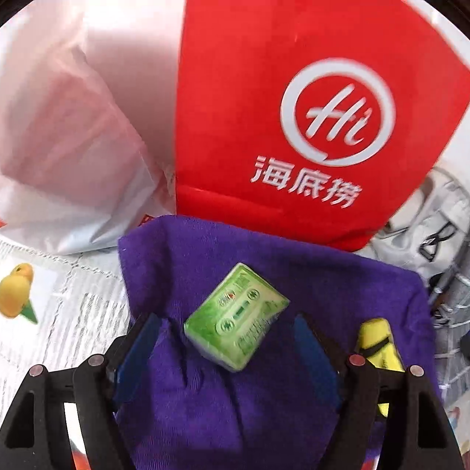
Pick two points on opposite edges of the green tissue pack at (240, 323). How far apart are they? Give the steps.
True size ≈ 5.3 cm
Opposite edges: (207, 296), (261, 340)
Apparent size = sqrt((261 - 207)^2 + (340 - 296)^2) = 70 px
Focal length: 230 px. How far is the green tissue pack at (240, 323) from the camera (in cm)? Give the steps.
Depth = focal length * true size / apparent size = 230 * 5.3 / 70 = 17.4 cm
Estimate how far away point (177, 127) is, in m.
0.148
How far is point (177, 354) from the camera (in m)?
0.157
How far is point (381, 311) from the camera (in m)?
0.215
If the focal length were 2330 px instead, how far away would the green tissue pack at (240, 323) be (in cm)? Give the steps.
Depth = focal length * true size / apparent size = 2330 * 5.3 / 70 = 176.4 cm
